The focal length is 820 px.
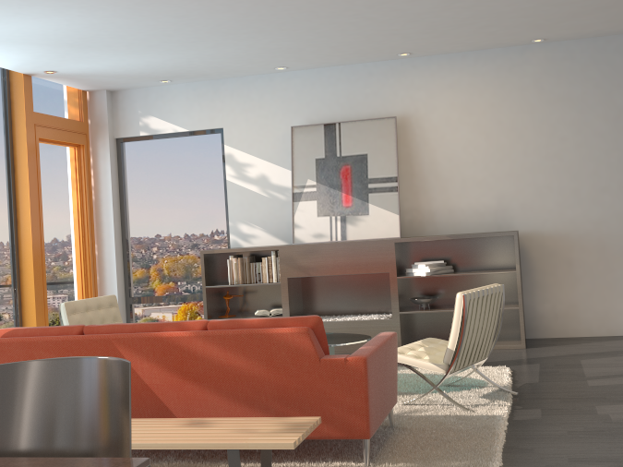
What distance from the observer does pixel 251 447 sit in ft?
12.5

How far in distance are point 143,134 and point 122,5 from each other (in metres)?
3.63

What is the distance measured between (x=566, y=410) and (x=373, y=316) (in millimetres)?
3221

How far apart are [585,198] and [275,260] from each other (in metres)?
3.35

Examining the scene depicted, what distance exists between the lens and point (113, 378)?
98.8 inches

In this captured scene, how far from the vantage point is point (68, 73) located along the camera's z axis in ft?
28.8

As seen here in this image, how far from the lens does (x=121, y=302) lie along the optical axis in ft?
32.6

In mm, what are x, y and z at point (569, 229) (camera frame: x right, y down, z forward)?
(2739, -44, 8597)

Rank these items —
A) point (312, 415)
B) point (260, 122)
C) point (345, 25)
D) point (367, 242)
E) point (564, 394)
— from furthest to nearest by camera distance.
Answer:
1. point (260, 122)
2. point (367, 242)
3. point (345, 25)
4. point (564, 394)
5. point (312, 415)

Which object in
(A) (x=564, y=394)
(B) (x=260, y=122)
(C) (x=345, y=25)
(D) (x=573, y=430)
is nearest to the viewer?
(D) (x=573, y=430)

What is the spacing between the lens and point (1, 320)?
842cm

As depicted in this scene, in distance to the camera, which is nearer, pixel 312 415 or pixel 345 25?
pixel 312 415

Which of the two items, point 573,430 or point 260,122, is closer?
point 573,430

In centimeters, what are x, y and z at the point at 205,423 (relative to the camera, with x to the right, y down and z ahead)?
(-55, 98, 429)

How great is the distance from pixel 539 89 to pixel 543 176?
0.94 meters

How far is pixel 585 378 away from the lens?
21.1 feet

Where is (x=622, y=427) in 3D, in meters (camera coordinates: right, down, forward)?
(1.88, 1.17, 4.94)

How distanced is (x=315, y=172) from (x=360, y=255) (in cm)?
117

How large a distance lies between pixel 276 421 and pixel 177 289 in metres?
5.86

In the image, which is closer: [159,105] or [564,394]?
[564,394]

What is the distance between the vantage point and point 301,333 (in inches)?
171

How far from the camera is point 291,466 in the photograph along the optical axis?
179 inches

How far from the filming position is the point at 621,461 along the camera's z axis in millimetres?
4277
